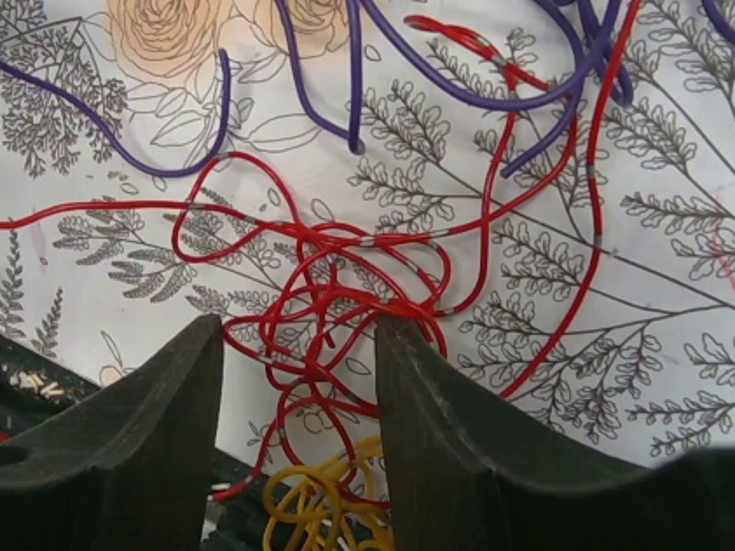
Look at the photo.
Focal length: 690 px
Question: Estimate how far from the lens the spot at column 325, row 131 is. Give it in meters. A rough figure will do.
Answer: It's about 0.16 meters away.

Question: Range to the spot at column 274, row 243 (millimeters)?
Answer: The camera is 164 millimeters from the spot at column 274, row 243.

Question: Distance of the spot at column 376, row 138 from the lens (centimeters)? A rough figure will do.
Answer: Depth: 15 centimeters.

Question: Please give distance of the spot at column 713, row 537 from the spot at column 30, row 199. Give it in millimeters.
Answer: Estimated: 199 millimeters.

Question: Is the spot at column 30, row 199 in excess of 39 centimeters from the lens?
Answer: nope

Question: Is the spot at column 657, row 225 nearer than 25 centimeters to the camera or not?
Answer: yep

